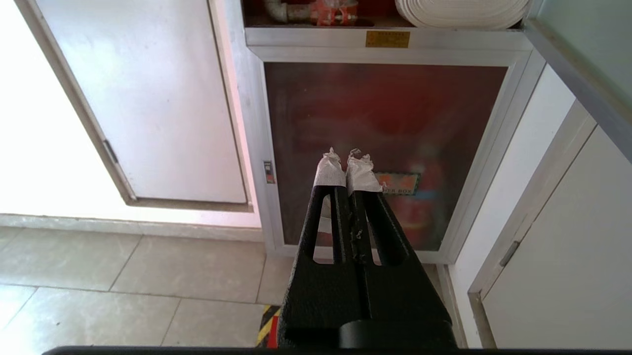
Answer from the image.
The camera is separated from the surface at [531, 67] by sixty-nine centimetres.
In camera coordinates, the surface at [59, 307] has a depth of one hundred twenty-four centimetres.
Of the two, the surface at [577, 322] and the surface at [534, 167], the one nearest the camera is the surface at [577, 322].
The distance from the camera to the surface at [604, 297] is fifty-four centimetres.
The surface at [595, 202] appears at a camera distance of fifty-seven centimetres.
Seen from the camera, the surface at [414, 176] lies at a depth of ninety-three centimetres.
